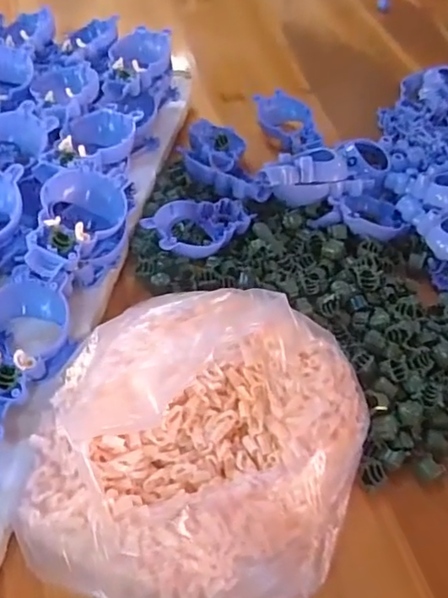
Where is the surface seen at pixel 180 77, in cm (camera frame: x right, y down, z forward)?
(-5.0, -25.4, 62.4)

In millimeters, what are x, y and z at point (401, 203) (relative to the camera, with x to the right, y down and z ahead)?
(165, -89, 502)

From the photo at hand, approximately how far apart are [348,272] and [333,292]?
0.099ft

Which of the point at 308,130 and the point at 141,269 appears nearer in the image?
the point at 141,269

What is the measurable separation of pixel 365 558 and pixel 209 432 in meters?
0.123

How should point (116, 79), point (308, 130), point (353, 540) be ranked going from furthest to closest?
point (308, 130)
point (116, 79)
point (353, 540)

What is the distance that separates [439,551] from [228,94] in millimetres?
550

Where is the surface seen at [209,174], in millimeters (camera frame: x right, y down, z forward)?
(-13, -116, 507)

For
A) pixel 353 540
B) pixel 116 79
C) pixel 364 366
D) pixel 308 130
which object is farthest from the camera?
pixel 308 130

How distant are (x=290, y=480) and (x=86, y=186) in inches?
10.18

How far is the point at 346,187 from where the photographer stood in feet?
1.631

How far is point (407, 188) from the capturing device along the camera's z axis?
1.690ft

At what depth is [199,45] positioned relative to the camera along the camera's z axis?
756 mm

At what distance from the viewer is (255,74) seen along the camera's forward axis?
2.313ft

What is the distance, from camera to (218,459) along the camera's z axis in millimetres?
345

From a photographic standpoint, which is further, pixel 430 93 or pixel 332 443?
pixel 430 93

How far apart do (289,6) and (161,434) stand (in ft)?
2.421

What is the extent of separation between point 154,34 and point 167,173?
0.149m

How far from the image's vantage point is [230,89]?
682 millimetres

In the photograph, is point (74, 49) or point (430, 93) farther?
point (430, 93)

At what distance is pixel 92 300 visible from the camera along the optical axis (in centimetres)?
42.1

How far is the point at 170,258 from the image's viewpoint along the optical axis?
1.528ft

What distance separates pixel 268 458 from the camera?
34.4 centimetres
